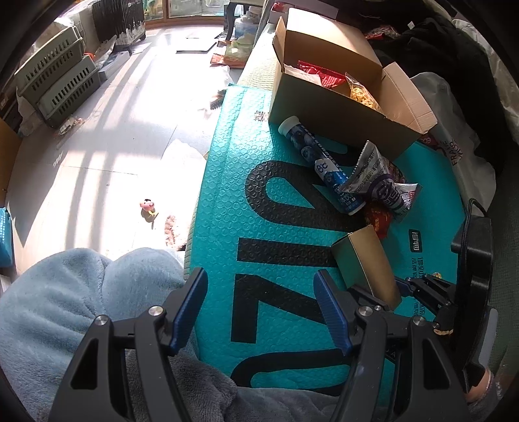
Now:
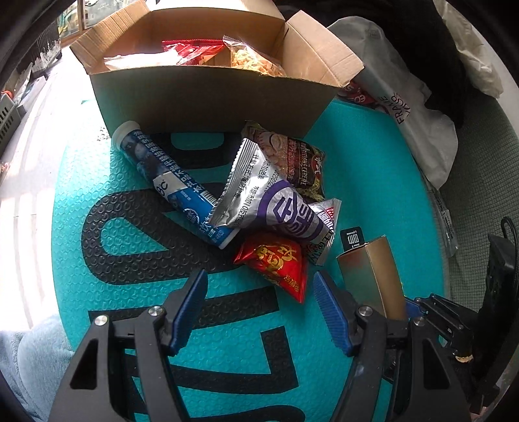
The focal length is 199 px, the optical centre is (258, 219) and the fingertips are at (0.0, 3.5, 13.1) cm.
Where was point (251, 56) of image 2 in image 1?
[366, 95]
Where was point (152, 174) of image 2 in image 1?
[316, 157]
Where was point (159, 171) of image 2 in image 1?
[321, 156]
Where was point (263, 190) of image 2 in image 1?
[373, 178]
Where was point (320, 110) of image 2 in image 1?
[407, 146]
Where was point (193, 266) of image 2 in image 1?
[329, 223]
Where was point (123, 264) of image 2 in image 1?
[282, 209]
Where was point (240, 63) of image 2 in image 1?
[359, 98]
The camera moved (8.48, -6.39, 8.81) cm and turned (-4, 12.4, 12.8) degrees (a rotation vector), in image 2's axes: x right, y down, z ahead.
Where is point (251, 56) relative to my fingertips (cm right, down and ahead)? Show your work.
Match in image 1: (366, 95)
Lens distortion: too large to triangulate
Estimated depth ≈ 18.4 cm
Right of the camera ≈ -0.9 cm
Down from the camera ≈ -20.1 cm
From the fingertips = (right, down, depth) − fingertips = (-0.9, -20.1, 18.4) − (0.0, 3.5, 13.1) = (-0.9, -23.6, 5.3) cm
Would closing now pinch that exact spot? no
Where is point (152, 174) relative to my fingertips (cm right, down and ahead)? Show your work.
Match in image 1: (316, 157)
Lens distortion: too large to triangulate
Estimated depth ≈ 13.8 cm
Right of the camera ≈ -8.4 cm
Down from the camera ≈ -3.5 cm
From the fingertips = (right, down, depth) − fingertips = (-8.4, -3.5, 13.8) − (0.0, 3.5, 13.1) = (-8.4, -7.0, 0.7) cm
Would closing now pinch that exact spot? no
